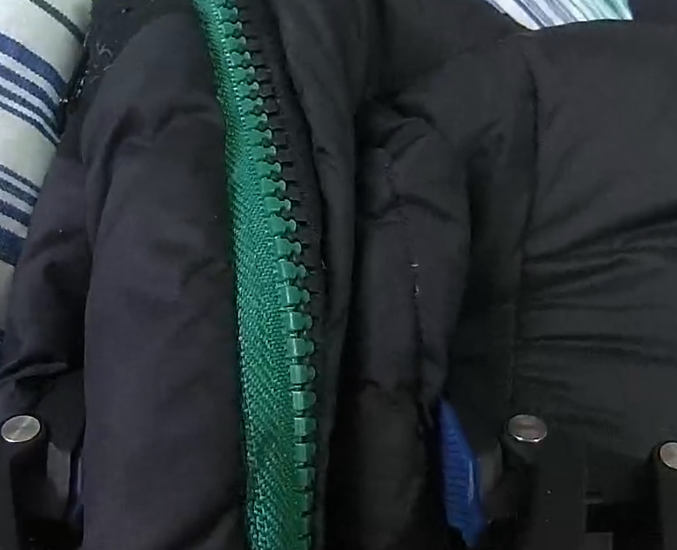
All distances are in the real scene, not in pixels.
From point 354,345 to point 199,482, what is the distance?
37 mm

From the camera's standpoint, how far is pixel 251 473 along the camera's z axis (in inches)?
2.83

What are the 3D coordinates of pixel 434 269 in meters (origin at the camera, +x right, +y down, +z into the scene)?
(0.019, -0.001, 0.103)

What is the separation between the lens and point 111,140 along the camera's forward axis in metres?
0.089

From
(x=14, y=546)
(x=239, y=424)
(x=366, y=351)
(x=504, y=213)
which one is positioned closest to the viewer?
(x=14, y=546)

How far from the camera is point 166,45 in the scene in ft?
0.306

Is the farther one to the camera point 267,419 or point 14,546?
point 267,419

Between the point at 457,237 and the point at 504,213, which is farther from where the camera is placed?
the point at 504,213

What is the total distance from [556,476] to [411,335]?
38 mm

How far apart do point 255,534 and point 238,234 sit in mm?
46

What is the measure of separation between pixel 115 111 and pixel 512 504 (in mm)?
94

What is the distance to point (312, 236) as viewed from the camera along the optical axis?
8.5cm

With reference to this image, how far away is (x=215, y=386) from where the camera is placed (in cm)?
7.4

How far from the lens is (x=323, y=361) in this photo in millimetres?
81

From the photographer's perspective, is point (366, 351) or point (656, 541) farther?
point (366, 351)

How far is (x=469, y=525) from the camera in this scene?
73 mm

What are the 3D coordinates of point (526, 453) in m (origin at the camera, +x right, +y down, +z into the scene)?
(0.029, 0.028, 0.077)

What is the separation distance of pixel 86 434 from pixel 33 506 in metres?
0.015

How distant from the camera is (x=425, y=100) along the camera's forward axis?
5.25 inches

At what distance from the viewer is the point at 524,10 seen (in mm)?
277

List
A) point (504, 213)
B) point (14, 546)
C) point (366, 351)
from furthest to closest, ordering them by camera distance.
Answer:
point (504, 213) > point (366, 351) > point (14, 546)

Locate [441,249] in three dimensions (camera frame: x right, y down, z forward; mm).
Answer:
(20, -5, 105)
